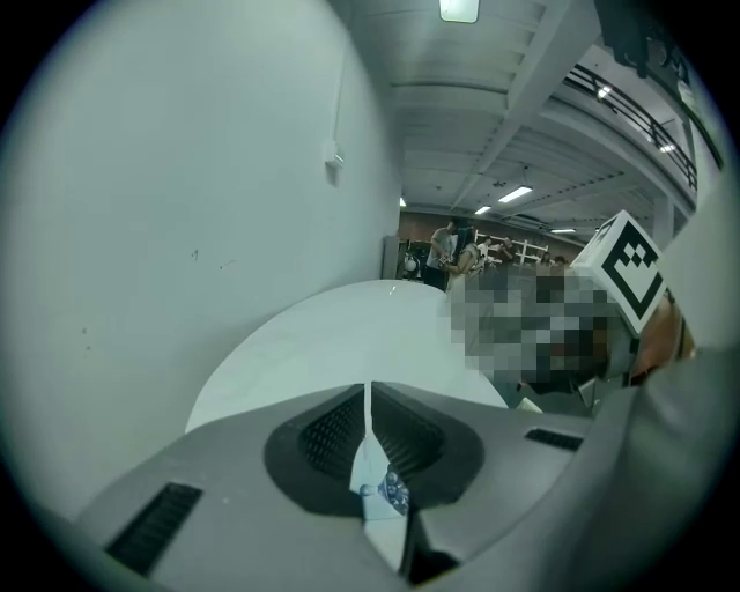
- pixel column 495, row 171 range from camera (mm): 2318
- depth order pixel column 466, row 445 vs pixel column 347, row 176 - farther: pixel column 347, row 176
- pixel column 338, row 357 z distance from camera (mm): 358
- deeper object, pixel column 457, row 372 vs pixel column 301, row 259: pixel column 301, row 259
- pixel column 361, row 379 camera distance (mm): 306
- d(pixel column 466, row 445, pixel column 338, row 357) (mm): 340
